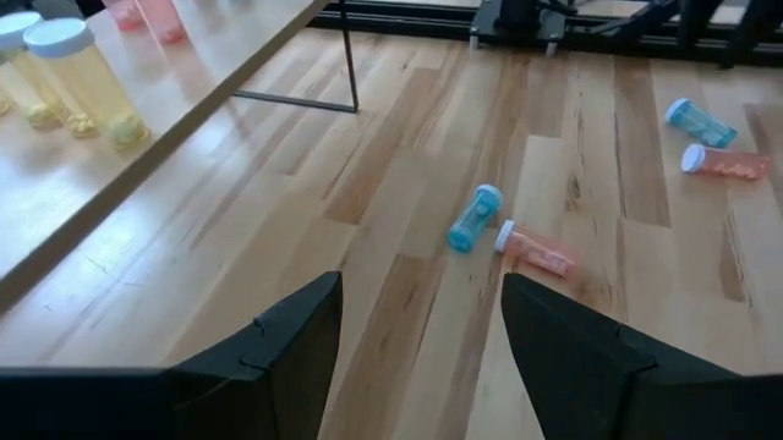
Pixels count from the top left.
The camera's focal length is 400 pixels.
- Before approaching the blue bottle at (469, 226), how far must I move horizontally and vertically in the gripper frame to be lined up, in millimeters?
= right: 53; down: 63
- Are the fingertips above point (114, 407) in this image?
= yes
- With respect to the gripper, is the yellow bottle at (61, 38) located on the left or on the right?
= left
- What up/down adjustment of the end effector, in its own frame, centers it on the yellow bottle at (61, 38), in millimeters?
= up: 74
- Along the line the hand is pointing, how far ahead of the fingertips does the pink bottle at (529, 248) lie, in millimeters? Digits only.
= 197
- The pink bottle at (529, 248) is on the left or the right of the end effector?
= right
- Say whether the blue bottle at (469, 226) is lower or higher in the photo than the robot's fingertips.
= higher
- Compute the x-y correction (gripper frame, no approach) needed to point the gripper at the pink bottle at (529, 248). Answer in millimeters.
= right: 98; down: 73
